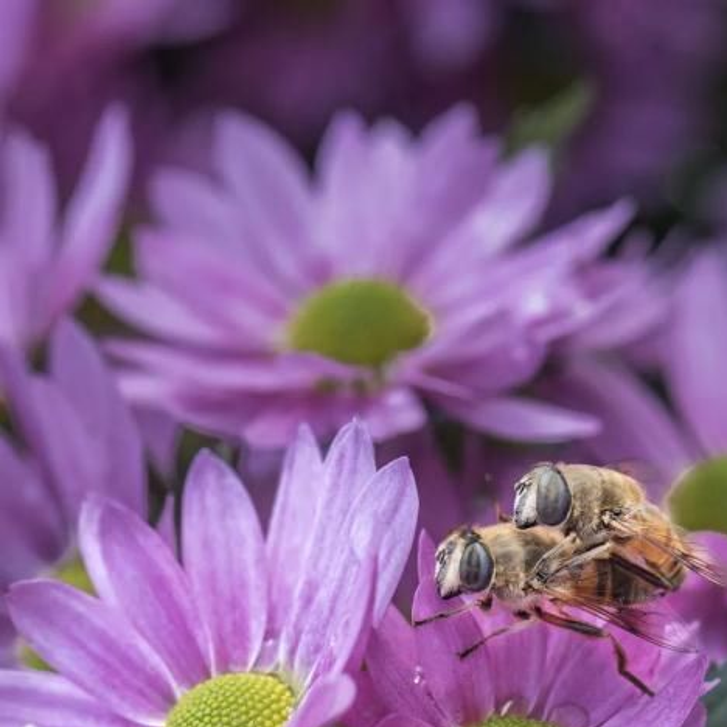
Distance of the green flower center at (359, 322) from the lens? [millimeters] 187 mm
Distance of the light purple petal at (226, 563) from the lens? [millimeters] 148 mm
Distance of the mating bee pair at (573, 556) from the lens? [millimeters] 148 mm
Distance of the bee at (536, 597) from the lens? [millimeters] 145 mm
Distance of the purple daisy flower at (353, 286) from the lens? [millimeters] 192 mm
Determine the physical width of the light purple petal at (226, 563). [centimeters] 0.4 cm
